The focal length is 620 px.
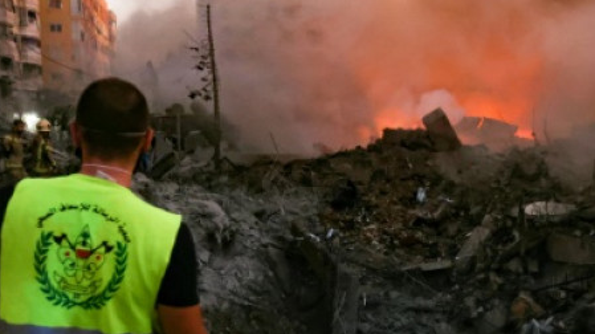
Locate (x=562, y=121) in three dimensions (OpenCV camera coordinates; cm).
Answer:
(737, -127, 1646)

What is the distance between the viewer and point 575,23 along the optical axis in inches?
646

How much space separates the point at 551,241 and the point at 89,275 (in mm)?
7376

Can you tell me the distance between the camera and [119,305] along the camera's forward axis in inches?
66.7

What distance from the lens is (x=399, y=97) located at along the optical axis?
2074cm

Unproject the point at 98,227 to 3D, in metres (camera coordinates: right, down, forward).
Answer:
(-0.50, 0.15, 1.67)

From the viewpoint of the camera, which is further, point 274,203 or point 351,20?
point 351,20

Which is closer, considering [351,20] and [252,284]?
[252,284]

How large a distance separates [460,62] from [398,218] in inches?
402

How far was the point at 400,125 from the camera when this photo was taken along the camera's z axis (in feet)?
67.0

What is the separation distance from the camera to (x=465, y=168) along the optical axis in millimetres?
12705

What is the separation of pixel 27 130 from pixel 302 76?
11752 millimetres

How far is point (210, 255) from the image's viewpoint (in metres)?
7.07

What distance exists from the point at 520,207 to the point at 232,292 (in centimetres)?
443

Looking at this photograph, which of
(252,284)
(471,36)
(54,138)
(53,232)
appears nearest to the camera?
(53,232)

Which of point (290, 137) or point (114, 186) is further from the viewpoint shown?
point (290, 137)

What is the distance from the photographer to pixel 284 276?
742cm

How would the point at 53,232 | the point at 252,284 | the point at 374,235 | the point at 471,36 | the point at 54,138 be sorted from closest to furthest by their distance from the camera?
the point at 53,232, the point at 252,284, the point at 374,235, the point at 54,138, the point at 471,36

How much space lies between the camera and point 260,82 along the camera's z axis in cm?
2259

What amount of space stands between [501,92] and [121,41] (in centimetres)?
2817

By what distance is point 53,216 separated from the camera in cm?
170

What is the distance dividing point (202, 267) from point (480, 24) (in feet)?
48.9

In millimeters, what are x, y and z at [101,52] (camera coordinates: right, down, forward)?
(-21784, -13060, 73825)
